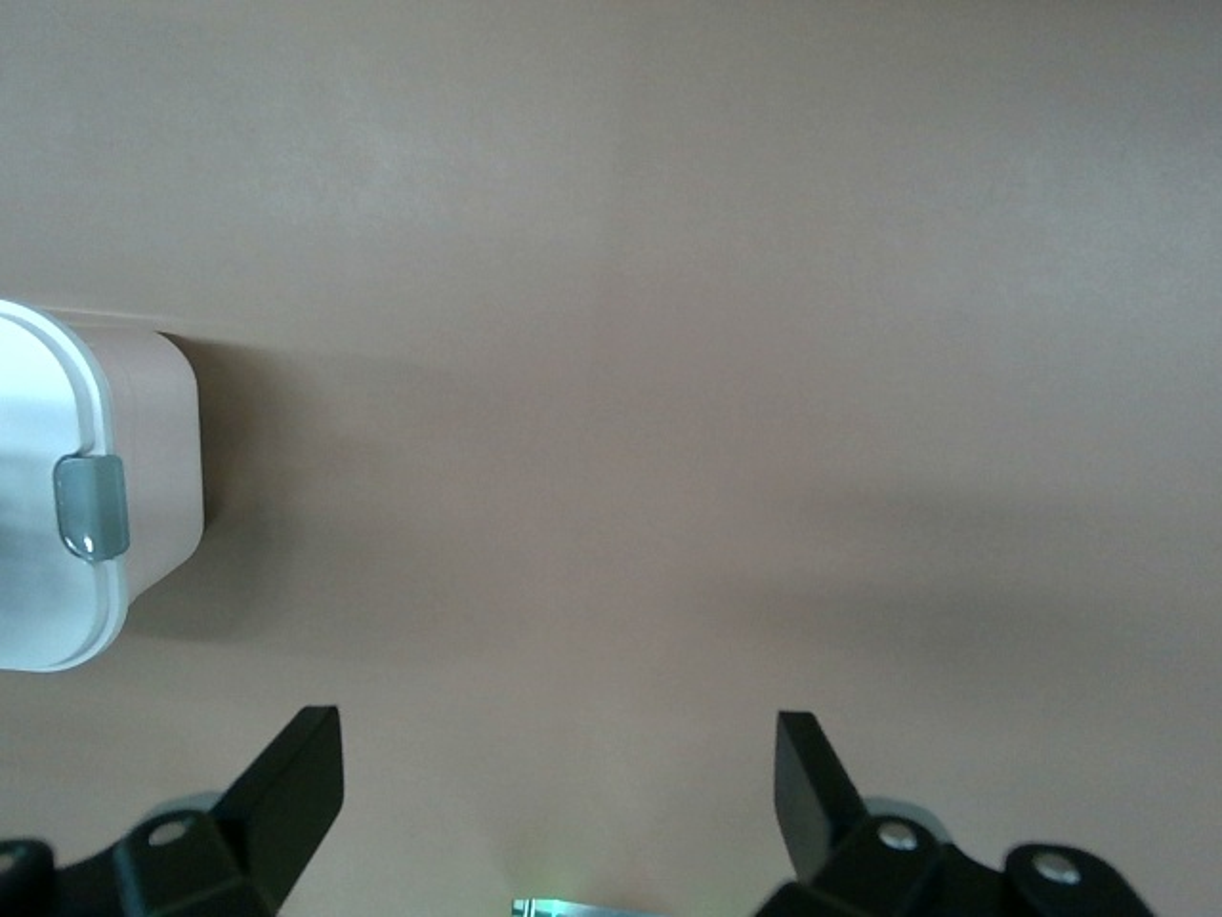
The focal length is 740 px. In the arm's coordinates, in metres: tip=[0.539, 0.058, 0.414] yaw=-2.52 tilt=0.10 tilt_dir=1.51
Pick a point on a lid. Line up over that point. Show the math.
Lid: pixel (62, 469)
Where the gripper would land: (631, 433)
Offset right in the image: about -0.333 m
Offset up in the image: about 0.004 m
Image right, in the arm's axes = (cos(yaw), sin(yaw)) = (cos(-2.52), sin(-2.52)) = (-0.813, -0.582)
Image up, in the arm's axes = (-sin(yaw), cos(yaw)) = (0.582, -0.813)
Move = offset right * image right + offset up * image up = -0.333 * (-0.813, -0.582) + 0.004 * (0.582, -0.813) = (0.273, 0.191) m
Goal = tip + move = (0.539, 0.058) + (0.273, 0.191) = (0.812, 0.249) m
Length of the move = sqrt(0.273^2 + 0.191^2) = 0.333 m
Lined up to begin with (within 0.02 m)? 0.333 >= 0.02, so no
